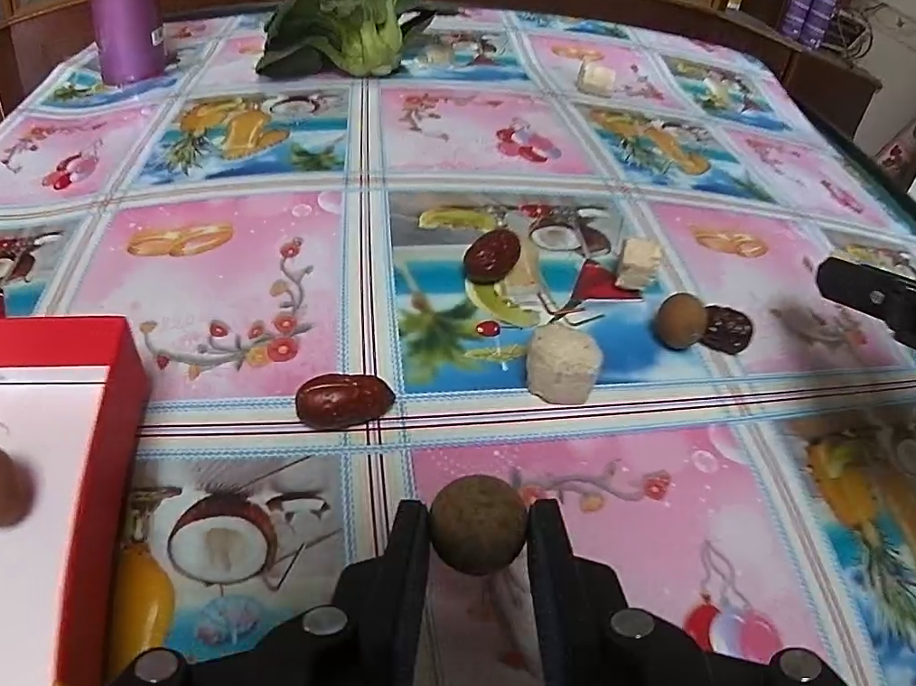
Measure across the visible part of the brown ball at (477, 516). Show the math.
Physical span ~ 2.1 cm
Opposite edges: (477, 475), (477, 575)
Apparent span = 575 - 475 = 100 px
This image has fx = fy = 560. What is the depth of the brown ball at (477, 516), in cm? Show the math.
Distance from the camera = focal length * physical span / apparent span = 560 * 2.1 / 100 = 11.8 cm
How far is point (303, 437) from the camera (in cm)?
17.4
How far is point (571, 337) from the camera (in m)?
0.196
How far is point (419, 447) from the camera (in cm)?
17.8
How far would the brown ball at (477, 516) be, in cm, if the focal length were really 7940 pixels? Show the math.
Distance from the camera = focal length * physical span / apparent span = 7940 * 2.1 / 100 = 166.7 cm
